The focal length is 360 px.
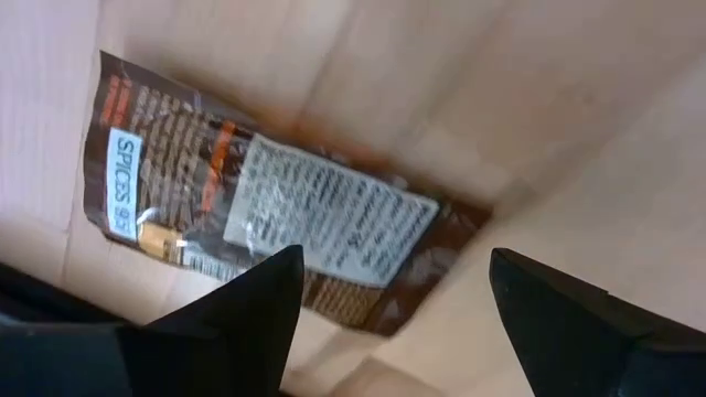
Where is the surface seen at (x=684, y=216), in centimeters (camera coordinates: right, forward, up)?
(10.2, 10.9, -0.4)

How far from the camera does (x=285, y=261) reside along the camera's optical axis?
0.092 metres

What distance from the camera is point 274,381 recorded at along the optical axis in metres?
0.083

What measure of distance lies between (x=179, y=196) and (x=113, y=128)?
3.1 centimetres

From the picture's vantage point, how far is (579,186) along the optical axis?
109 mm

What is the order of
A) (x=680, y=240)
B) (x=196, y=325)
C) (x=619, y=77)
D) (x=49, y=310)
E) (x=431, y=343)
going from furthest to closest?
(x=49, y=310) → (x=431, y=343) → (x=680, y=240) → (x=619, y=77) → (x=196, y=325)

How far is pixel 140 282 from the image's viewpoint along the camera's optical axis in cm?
16.6

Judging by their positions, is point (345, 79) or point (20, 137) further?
point (20, 137)

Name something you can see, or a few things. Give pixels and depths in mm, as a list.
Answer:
- brown spice packet (265, 215): 133 mm

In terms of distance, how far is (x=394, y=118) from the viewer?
0.107 metres

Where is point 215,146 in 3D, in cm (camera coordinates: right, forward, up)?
(-4.7, 12.0, 1.9)

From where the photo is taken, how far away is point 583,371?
0.067 metres

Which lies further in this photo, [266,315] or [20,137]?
[20,137]

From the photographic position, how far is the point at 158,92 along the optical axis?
0.114m

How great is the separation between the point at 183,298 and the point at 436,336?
0.117 meters

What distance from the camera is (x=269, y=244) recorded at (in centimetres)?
14.0

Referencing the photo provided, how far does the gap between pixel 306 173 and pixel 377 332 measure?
0.268 ft

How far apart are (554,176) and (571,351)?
0.057 metres
